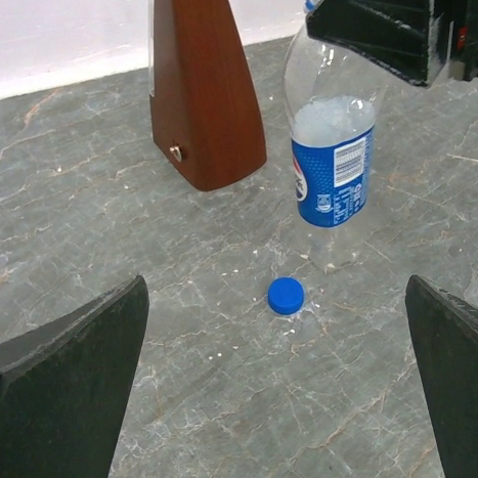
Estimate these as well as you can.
How far must the end effector move forward until its tips are level with the blue label at <332, 168>?
136 mm.
Can you confirm the blue label at <332, 168> lies to the right of the end effector? True or false?
True.
What distance is the blue cap at <287, 289> from the camera at?
369 mm.
What is the lateral distance, with direction, from the gripper tips to the blue cap at <287, 289>?
Right 6 mm.
